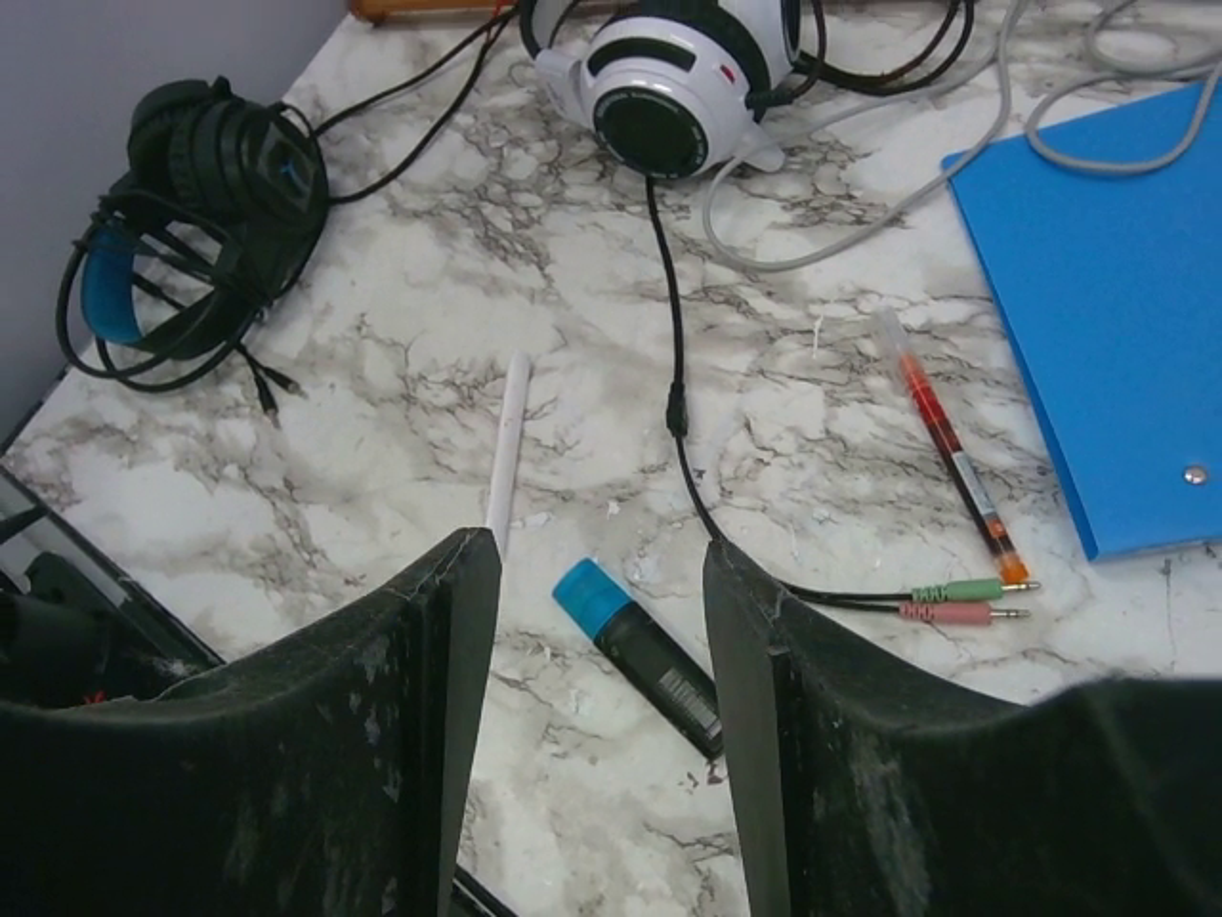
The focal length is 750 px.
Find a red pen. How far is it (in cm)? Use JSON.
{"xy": [892, 339], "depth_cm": 35.6}
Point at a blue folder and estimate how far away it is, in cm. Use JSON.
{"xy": [1100, 266], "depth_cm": 33.3}
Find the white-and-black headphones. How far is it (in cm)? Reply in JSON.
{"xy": [673, 85], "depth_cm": 37.2}
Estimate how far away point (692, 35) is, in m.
0.366
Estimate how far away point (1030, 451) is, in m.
0.322
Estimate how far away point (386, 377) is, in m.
0.468
